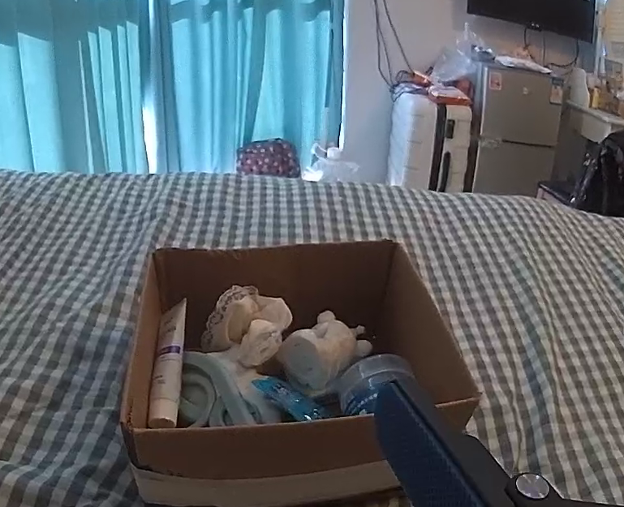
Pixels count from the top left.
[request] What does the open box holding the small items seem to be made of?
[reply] It seems to be made of brown cardboard.
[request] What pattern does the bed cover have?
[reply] Checked
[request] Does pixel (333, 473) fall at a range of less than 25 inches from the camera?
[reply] Yep
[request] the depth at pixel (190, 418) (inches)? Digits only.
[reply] 12.7
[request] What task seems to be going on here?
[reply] Sorting or picking items from a box
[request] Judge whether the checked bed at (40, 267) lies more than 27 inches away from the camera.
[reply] Nope
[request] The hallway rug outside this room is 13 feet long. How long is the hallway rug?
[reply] 13 feet
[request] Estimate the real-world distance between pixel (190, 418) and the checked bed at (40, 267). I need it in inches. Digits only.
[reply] 12.3
